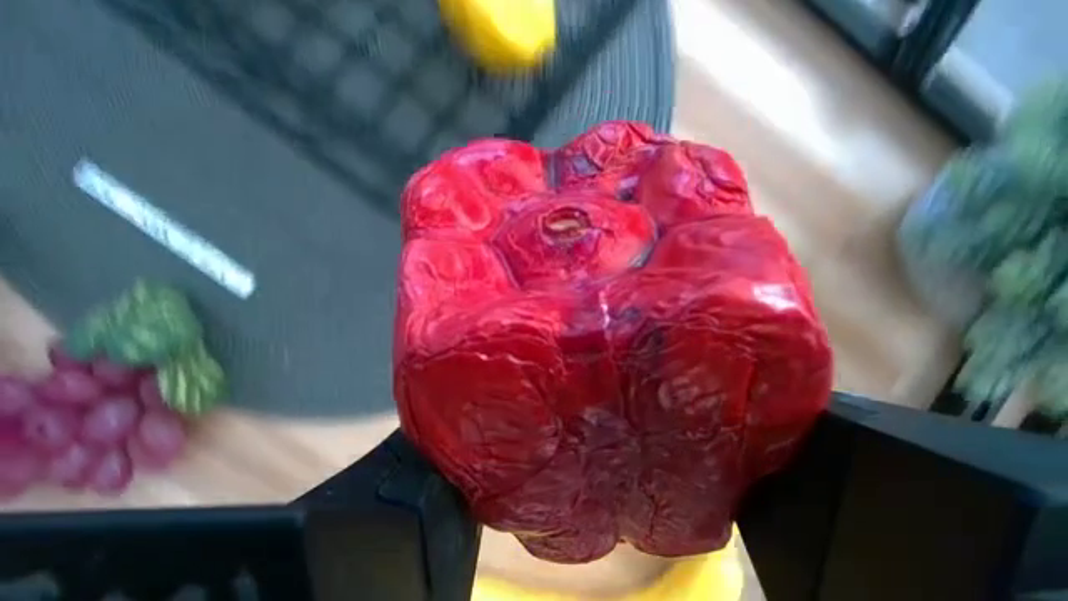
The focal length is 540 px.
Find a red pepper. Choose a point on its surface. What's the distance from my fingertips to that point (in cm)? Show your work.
Where the fingertips would meet: at (597, 394), depth: about 10.9 cm
Red pepper: at (609, 336), depth: about 6.5 cm
Ahead = object depth - fingertip depth = 6.5 - 10.9 = -4.4 cm
Right of the fingertips: about -0.3 cm
Down from the fingertips: about -1.4 cm
Total distance = sqrt(ahead^2 + right^2 + down^2) = sqrt((-4.4)^2 + (-0.3)^2 + (-1.4)^2) = 4.6 cm
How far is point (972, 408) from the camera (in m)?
0.314
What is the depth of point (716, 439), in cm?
7.2
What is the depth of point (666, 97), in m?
0.303
